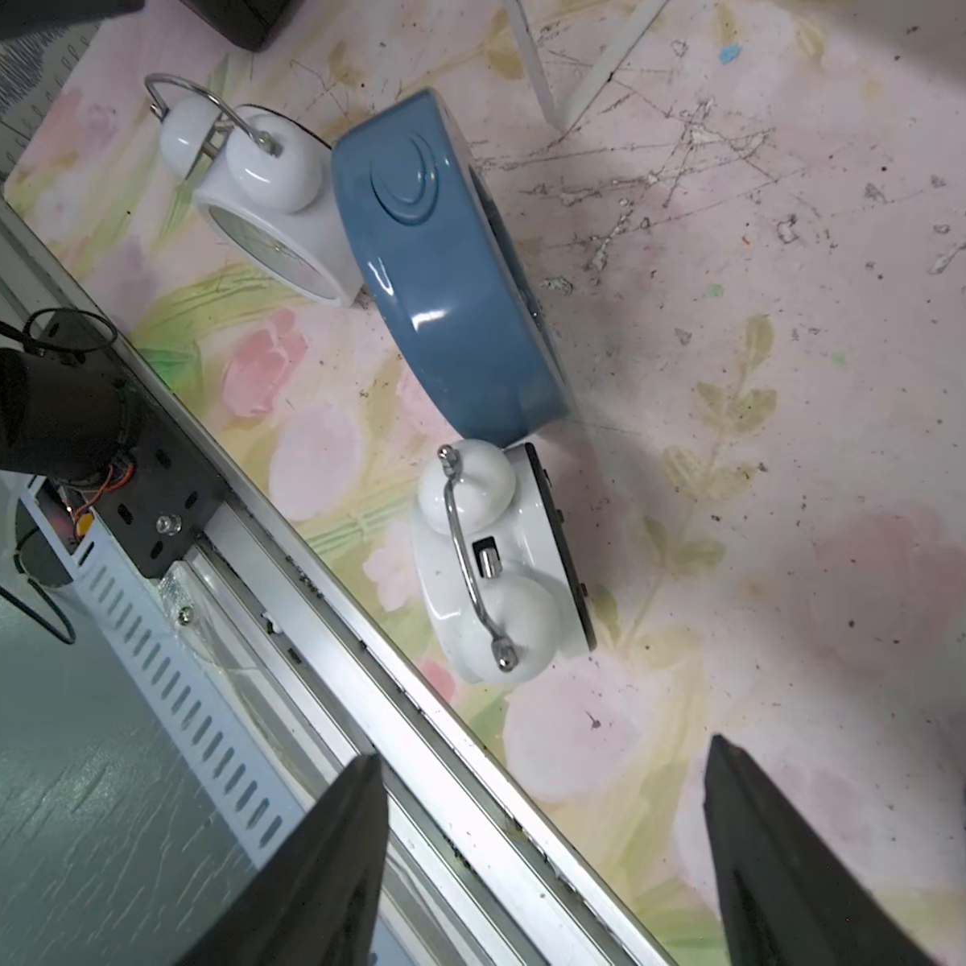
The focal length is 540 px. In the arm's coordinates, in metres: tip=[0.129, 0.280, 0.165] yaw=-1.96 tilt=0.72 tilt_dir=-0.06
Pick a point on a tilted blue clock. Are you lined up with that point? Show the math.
Tilted blue clock: pixel (453, 275)
Going straight down, the gripper lands at: (640, 670)
Error right in the picture ≈ -0.039 m
Error up in the picture ≈ 0.116 m
Picture right, in the arm's axes = (cos(yaw), sin(yaw)) = (cos(-1.96), sin(-1.96)) = (-0.379, -0.925)
Picture up, in the arm's axes = (-sin(yaw), cos(yaw)) = (0.925, -0.379)
Move = error right × picture right + error up × picture up = -0.039 × (-0.379, -0.925) + 0.116 × (0.925, -0.379) = (0.122, -0.008) m
Target = tip + move = (0.129, 0.280) + (0.122, -0.008) = (0.251, 0.272) m
Distance to move = √(0.122² + (-0.008)²) = 0.122 m
Lined up (within 0.02 m)? 0.122 ≥ 0.02, so no
